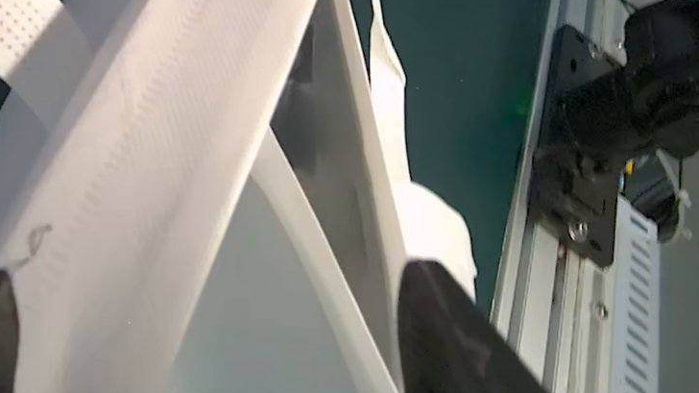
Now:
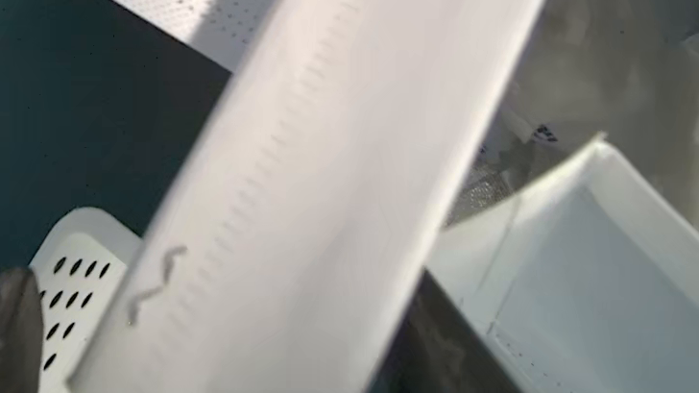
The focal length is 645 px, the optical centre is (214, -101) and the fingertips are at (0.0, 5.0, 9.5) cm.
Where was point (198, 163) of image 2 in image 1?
[56, 161]
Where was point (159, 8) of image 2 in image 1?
out of view
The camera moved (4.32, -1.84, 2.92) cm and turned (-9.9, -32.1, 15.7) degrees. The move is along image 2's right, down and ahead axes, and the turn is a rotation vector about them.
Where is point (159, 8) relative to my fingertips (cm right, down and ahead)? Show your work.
In image 1: out of view, so can't triangulate
Estimated depth ≈ 12.4 cm
Right of the camera ≈ -1.0 cm
Down from the camera ≈ 1.9 cm
From the fingertips = (right, down, depth) - fingertips = (-1.0, 1.9, 12.4) - (0.0, 5.0, 9.5) = (-1.0, -3.1, 2.9) cm
Would the fingertips close on that exact spot? no
